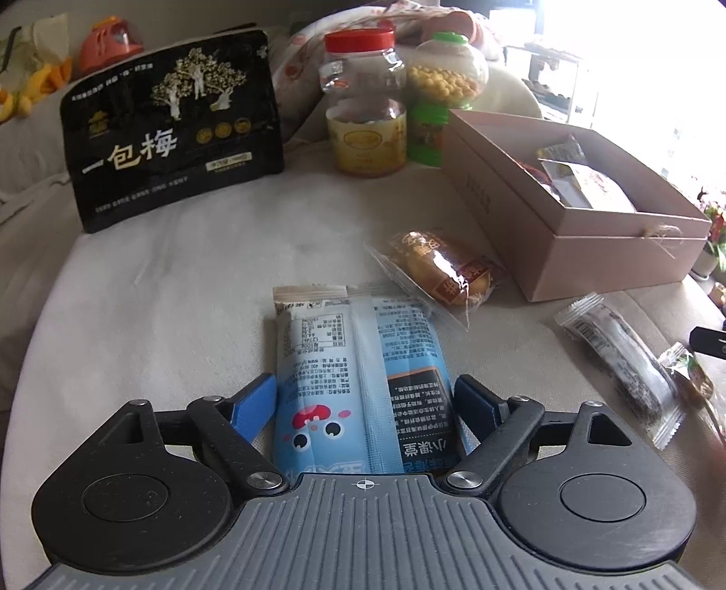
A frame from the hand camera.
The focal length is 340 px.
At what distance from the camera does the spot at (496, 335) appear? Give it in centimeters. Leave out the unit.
18.4
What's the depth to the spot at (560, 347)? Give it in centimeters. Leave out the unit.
17.6
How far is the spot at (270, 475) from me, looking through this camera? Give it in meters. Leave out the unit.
0.064
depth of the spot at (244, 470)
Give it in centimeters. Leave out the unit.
6.4
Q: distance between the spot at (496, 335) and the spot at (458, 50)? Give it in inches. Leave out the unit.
11.5
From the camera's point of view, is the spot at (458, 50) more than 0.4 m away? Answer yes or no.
No
